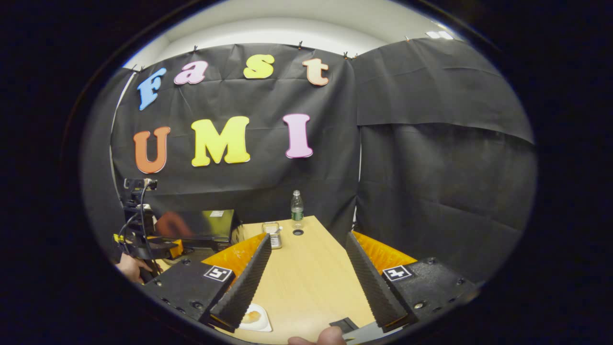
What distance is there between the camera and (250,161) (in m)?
0.85

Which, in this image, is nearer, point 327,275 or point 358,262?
point 358,262

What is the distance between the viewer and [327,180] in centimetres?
105.2

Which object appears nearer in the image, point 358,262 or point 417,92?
point 358,262

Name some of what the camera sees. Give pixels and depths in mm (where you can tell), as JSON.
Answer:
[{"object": "small wire basket", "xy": [273, 235]}, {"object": "oven", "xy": [200, 225], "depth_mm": 390}, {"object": "wooden table", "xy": [306, 277], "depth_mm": 389}, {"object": "white plate", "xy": [254, 316]}]

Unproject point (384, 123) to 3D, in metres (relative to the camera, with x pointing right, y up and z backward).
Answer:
(0.508, 0.387, -0.868)

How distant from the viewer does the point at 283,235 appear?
63.9 cm

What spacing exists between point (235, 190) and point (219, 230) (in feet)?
1.56

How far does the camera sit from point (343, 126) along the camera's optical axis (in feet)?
3.43

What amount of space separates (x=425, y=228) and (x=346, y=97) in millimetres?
1153

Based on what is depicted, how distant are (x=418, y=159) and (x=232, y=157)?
1052mm

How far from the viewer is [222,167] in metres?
0.79

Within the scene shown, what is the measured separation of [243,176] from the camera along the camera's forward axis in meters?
0.84

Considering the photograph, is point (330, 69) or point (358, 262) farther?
point (330, 69)

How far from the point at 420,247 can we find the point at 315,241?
648 millimetres

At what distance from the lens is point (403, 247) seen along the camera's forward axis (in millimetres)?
729

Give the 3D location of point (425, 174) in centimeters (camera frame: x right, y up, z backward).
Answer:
(63.2, 0.5, -64.6)

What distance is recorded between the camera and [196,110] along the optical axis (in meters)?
0.66
